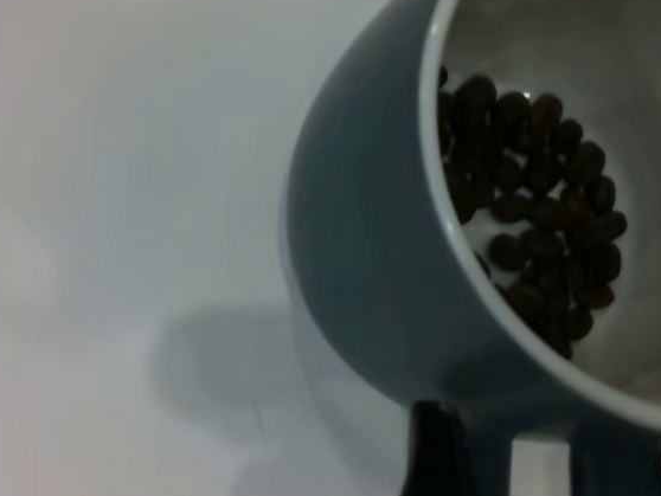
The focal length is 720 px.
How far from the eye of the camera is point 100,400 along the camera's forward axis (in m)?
0.157

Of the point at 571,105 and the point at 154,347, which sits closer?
the point at 154,347

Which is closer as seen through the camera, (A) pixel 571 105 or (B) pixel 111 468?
(B) pixel 111 468

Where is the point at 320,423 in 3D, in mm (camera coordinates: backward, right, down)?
(-167, -2, 41)

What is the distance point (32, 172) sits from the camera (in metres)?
0.158

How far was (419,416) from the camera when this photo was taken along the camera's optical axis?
0.385ft

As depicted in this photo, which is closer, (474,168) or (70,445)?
(70,445)

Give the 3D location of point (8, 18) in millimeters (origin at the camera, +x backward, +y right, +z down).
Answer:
(-160, -71, -51)

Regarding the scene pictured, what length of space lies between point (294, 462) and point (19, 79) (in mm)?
105

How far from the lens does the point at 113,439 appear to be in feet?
0.516

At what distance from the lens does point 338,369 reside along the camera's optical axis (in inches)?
6.63

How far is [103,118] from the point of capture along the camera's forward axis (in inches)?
6.38

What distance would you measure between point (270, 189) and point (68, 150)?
1.80 inches

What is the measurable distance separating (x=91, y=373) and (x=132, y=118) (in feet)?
0.189

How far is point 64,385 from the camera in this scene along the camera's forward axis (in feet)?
0.513

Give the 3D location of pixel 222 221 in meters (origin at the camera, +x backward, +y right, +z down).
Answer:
(-0.166, -0.025, -0.006)

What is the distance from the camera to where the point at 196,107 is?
0.546 ft

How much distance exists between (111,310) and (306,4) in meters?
0.085

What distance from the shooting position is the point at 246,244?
166mm

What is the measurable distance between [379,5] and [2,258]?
105 millimetres

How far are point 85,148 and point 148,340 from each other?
0.045 m
